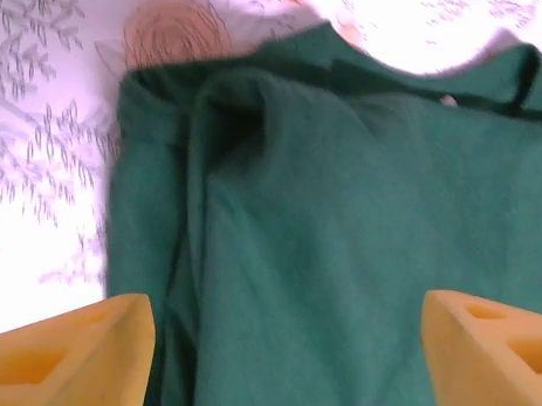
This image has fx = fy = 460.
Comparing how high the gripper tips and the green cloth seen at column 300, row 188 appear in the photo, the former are lower.
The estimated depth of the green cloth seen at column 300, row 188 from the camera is 145 mm.
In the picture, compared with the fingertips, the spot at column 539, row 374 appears lower.
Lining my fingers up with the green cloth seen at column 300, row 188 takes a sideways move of 5 mm to the right.
